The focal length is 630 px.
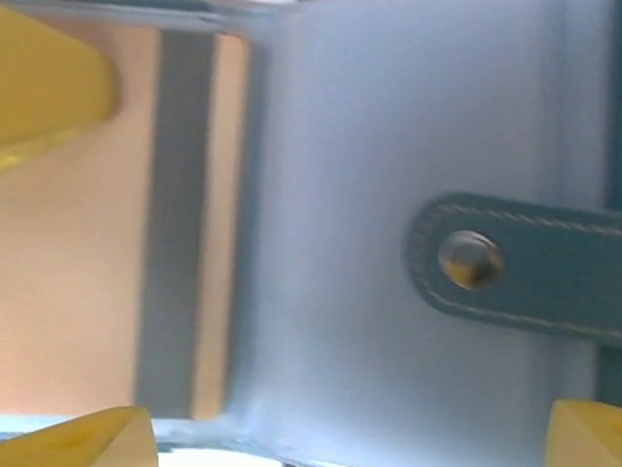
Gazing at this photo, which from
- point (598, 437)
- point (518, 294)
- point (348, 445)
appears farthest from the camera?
point (348, 445)

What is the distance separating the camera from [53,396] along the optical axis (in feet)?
0.45

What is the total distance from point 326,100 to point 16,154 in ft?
0.21

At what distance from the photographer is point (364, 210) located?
0.408ft

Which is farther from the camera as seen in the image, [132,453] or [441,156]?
[441,156]

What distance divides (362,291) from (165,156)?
0.174 ft

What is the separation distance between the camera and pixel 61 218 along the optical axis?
13.8 cm

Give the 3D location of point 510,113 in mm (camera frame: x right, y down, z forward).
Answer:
(36, -22, 111)

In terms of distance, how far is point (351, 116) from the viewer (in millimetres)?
125

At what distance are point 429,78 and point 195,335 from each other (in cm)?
7.4

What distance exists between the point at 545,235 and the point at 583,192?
1.2cm

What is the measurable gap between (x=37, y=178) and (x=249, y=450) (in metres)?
0.08

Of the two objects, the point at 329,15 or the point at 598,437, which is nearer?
the point at 598,437

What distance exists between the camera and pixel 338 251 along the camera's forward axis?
0.13 metres

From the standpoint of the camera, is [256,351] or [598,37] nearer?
[598,37]

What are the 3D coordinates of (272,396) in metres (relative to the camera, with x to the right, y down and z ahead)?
(-0.008, 0.034, 0.135)

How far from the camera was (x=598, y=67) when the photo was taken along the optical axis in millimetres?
107

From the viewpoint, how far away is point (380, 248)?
0.403 ft

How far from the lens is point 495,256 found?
108 millimetres

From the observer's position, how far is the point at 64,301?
0.14 metres

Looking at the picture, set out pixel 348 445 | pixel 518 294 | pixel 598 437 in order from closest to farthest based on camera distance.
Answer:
1. pixel 598 437
2. pixel 518 294
3. pixel 348 445

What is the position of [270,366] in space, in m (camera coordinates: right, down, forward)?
(-0.008, 0.028, 0.135)

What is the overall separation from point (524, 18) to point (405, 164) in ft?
0.11
